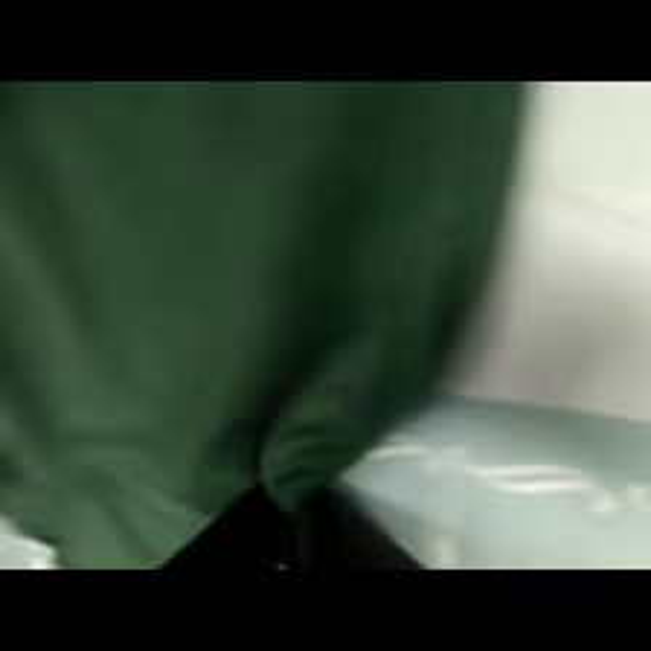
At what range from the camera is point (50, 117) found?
0.519 feet

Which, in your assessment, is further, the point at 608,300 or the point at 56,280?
the point at 56,280

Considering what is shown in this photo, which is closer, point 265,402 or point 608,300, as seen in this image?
point 608,300

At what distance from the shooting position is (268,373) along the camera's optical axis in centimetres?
16.0

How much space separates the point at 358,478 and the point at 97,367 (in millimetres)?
84

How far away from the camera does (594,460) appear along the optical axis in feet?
0.433

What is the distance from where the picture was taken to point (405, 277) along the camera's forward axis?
0.130m

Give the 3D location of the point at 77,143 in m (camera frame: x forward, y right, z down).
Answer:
(0.157, -0.049, -0.052)

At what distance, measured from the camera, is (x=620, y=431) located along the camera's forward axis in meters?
0.125

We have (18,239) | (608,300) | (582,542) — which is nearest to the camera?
(608,300)

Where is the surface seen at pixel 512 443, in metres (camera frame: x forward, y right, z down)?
(0.141, 0.049, 0.017)

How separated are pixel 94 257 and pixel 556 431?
11.7 cm

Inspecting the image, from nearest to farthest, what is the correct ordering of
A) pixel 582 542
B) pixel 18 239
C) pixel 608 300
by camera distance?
pixel 608 300 < pixel 582 542 < pixel 18 239

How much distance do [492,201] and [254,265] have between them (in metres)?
0.053

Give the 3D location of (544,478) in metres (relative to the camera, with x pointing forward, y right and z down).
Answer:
(0.142, 0.056, 0.024)

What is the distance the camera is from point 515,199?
0.111m

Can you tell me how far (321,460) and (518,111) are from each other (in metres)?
0.094

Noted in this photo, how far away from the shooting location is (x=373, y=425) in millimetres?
156

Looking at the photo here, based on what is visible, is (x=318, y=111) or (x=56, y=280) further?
(x=56, y=280)

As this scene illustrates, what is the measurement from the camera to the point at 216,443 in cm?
18.4

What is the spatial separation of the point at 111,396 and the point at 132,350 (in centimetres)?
2.4

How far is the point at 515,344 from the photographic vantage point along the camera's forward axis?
0.412 ft
